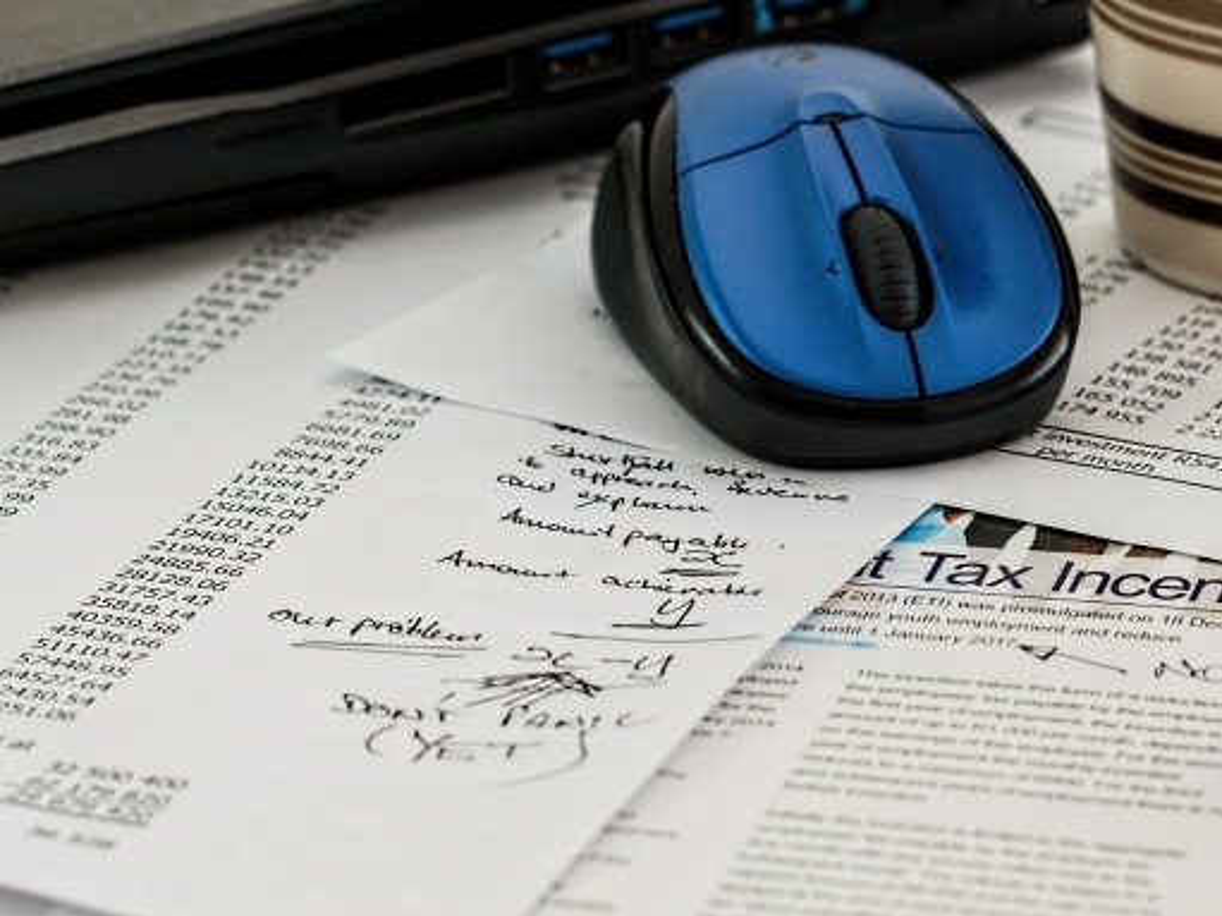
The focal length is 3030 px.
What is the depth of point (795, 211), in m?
0.404
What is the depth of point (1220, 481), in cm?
39.7
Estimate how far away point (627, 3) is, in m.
0.471
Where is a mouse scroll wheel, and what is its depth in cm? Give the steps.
Pixel: (886, 266)
Edges: (862, 206), (912, 328)
Size in pixels = √((912 − 862)² + (328 − 206)²) = 132 px
Real size ≈ 1.7 cm
Depth = focal length × real size / size in pixels = 3030 × 1.7 / 132 = 39.0 cm
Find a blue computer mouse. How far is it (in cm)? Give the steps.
Pixel: (833, 261)
Edges: (618, 151), (1062, 376)
Size in pixels = √((1062 − 618)² + (376 − 151)²) = 498 px
Real size ≈ 6.6 cm
Depth = focal length × real size / size in pixels = 3030 × 6.6 / 498 = 40.2 cm
